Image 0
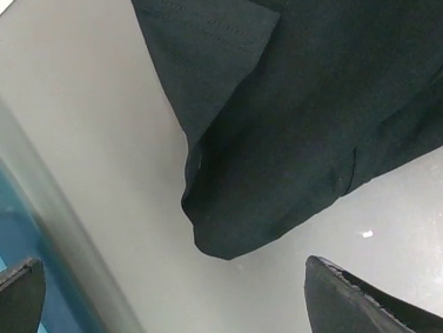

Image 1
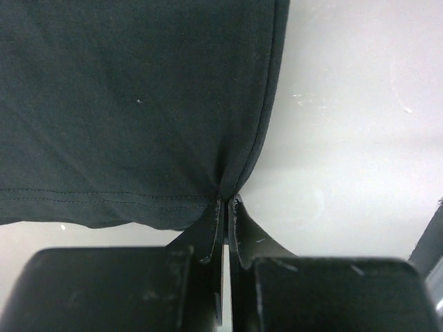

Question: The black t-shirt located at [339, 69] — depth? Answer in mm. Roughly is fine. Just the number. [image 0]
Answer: 219

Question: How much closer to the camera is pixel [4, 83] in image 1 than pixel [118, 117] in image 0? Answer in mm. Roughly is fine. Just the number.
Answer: 146

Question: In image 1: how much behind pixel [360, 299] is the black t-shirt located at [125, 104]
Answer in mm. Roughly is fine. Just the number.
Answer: 90

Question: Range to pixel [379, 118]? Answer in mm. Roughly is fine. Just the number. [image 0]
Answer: 217

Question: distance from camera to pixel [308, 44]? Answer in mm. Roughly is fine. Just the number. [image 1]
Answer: 98

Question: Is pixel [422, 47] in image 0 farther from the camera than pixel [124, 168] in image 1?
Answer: yes

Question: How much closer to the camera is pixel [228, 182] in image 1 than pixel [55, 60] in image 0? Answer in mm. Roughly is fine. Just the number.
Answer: 132

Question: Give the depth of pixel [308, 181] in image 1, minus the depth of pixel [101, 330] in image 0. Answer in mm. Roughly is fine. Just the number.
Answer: -146

